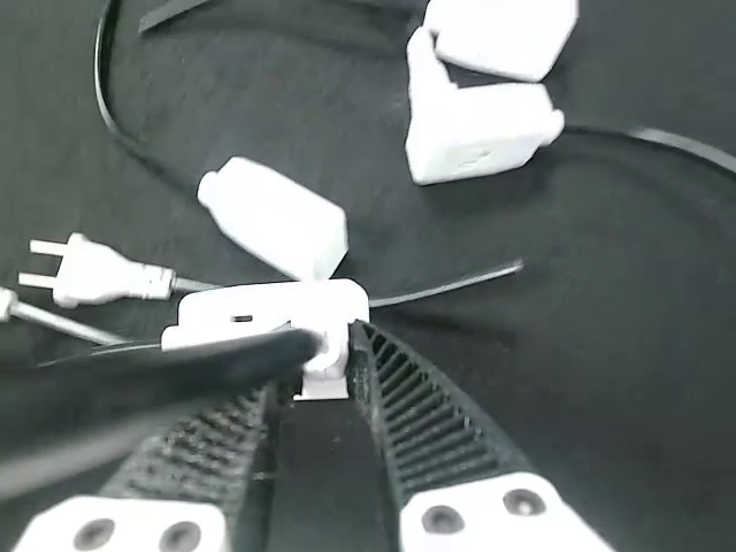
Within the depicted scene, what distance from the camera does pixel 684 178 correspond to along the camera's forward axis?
0.682 feet

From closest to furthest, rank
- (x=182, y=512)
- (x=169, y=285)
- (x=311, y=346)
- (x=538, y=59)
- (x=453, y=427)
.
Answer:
(x=182, y=512) → (x=453, y=427) → (x=311, y=346) → (x=169, y=285) → (x=538, y=59)

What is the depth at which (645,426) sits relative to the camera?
0.587ft

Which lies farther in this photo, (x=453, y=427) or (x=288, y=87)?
(x=288, y=87)

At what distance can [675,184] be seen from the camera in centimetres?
20.7

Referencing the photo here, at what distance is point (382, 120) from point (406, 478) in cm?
16.2

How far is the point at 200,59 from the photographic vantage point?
22.5 cm

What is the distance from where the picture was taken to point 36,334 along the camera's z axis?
7.42 inches

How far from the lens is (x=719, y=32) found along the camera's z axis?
0.756 ft

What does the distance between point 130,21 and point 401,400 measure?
0.710 ft

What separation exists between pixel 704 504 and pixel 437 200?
5.40 inches

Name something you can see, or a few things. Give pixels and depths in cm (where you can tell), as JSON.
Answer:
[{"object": "black cable", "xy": [139, 368]}, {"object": "white block", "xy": [270, 316], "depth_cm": 13.3}]

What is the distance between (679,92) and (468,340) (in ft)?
0.466

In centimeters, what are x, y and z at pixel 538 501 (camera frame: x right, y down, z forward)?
(2.6, 3.4, 7.7)

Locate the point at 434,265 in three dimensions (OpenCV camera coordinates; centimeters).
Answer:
(2.7, -0.1, 19.6)

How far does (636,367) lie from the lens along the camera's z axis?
18.5cm

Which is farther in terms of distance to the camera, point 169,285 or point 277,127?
point 277,127

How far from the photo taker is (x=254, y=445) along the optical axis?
9.1 centimetres
